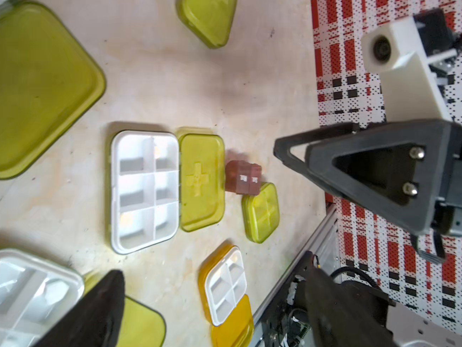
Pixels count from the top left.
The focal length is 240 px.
**Question:** How far forward until the jaws are level with the brown pillbox? Roughly is fine.
**Answer:** 19cm

**Question:** For alignment with the brown pillbox, would you move the gripper left or right?
**Answer:** right

